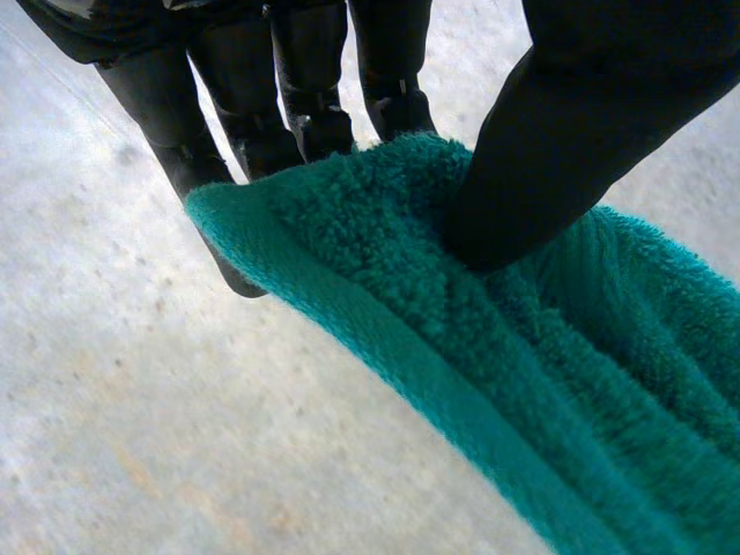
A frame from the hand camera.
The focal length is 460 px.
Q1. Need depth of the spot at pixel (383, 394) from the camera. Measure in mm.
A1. 677 mm from the camera.

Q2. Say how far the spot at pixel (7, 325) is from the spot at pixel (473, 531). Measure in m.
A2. 0.75 m or so.

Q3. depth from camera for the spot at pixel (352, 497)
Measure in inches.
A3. The spot at pixel (352, 497) sits about 24 in away.

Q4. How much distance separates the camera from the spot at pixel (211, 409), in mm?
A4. Roughly 660 mm from the viewpoint.

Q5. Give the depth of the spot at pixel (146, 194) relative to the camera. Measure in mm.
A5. About 777 mm from the camera.

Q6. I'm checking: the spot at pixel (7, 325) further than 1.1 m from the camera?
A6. no

